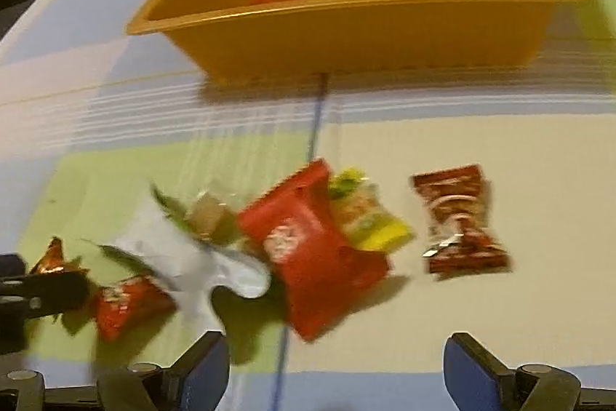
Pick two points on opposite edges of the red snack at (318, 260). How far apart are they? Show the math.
Real span: about 6.2 cm
Edges: (273, 189), (349, 308)
Span in pixels = sqrt((349 - 273)^2 + (308 - 189)^2) = 141 px
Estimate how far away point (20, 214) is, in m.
0.310
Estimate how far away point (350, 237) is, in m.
0.240
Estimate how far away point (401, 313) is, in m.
0.222
